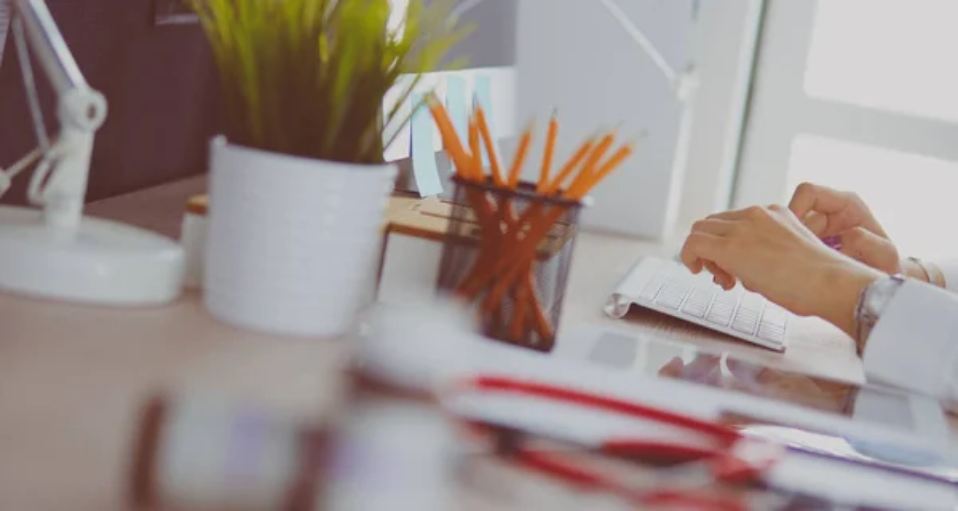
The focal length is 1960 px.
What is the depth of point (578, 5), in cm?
214.7
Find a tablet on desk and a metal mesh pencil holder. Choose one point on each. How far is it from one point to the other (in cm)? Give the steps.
Tablet on desk: pixel (778, 396), depth: about 121.1 cm
Metal mesh pencil holder: pixel (510, 259), depth: about 116.2 cm
Difference in the image plane: about 18.7 cm
Depth difference = 121.1 - 116.2 = 4.9 cm
Distance = sqrt(difference in the image plane^2 + depth difference^2) = sqrt(18.7^2 + 4.9^2) = 19.3 cm
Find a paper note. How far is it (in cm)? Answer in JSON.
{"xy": [423, 150], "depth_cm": 158.2}
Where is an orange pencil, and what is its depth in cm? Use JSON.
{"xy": [487, 144], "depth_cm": 121.6}
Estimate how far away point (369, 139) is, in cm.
110.1
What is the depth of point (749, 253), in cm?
146.7
